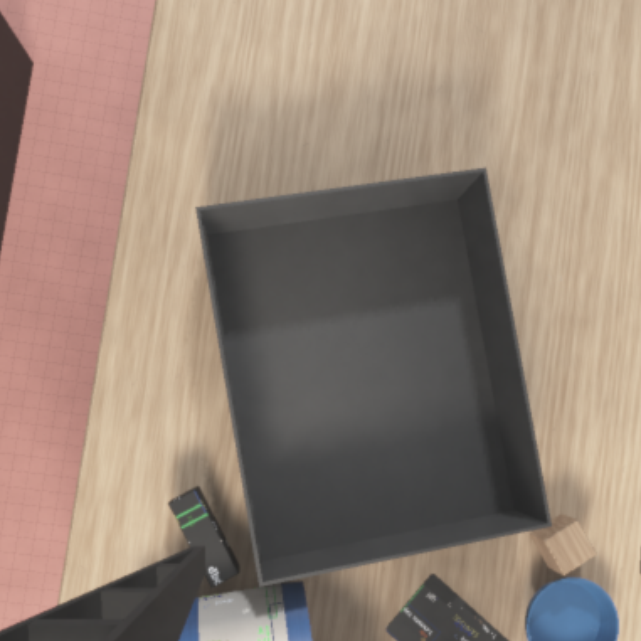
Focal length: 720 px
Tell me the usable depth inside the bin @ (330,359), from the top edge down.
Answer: 6.3 cm
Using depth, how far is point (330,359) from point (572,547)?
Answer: 21.9 cm
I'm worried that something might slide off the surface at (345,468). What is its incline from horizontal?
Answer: 0 degrees
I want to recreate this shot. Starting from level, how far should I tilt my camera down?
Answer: 81 degrees
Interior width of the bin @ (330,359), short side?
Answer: 18.8 cm
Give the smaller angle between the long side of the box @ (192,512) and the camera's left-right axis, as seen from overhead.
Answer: 63 degrees
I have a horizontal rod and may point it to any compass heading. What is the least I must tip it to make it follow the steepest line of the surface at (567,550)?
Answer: 0 degrees
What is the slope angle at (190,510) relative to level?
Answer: 0 degrees
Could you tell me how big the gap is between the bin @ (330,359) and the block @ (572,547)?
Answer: 1.9 cm
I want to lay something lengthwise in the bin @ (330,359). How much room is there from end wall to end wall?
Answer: 23.6 cm
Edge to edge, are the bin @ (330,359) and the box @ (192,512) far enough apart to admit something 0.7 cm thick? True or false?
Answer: true
